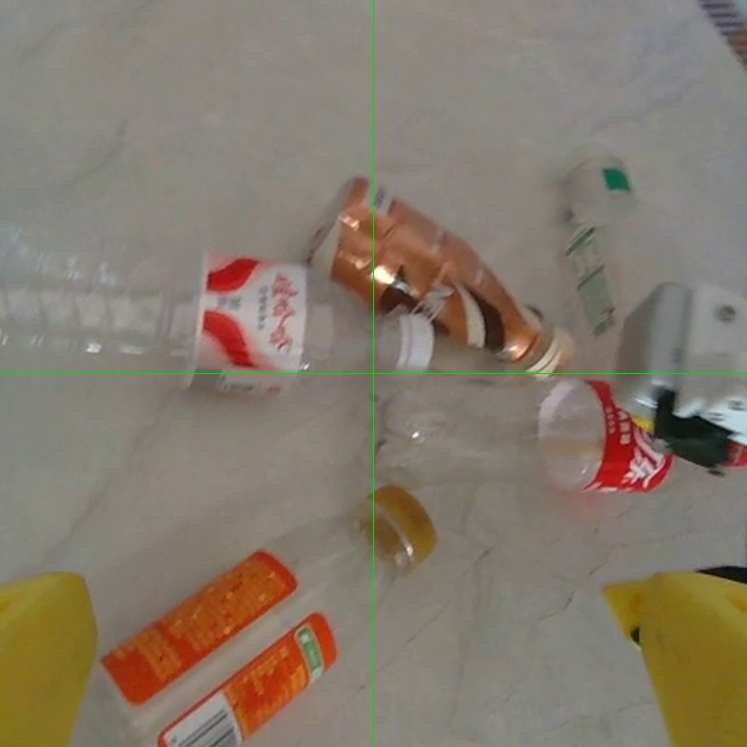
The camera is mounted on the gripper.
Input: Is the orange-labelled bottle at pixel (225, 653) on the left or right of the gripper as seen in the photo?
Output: left
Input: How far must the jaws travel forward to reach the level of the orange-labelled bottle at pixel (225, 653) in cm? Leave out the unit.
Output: 11.0
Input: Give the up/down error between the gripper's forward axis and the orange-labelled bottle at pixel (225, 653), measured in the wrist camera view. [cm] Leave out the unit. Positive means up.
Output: -14.0
